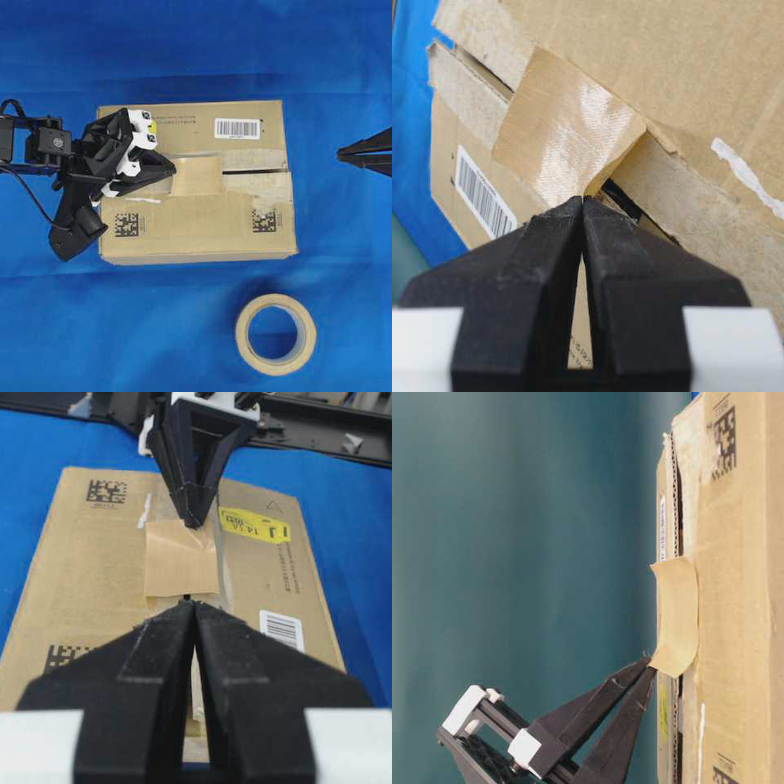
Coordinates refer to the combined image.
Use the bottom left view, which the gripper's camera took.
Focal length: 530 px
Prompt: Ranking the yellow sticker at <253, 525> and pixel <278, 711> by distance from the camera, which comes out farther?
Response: yellow sticker at <253, 525>

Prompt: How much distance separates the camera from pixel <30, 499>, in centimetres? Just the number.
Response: 58.7

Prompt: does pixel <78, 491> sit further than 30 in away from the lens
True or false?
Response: false

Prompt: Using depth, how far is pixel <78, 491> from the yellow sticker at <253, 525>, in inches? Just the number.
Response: 5.6

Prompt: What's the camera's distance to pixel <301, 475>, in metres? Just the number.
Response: 0.722

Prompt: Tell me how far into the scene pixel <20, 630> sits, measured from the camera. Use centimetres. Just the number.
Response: 31.2

